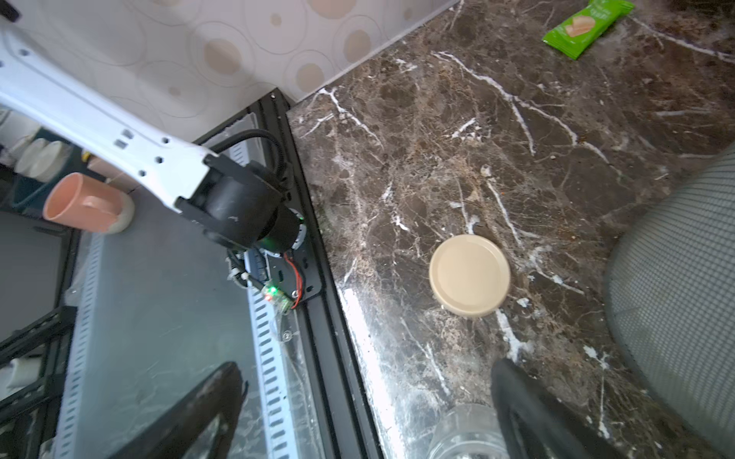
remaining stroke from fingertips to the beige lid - 166 mm
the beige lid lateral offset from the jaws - right: 107 mm
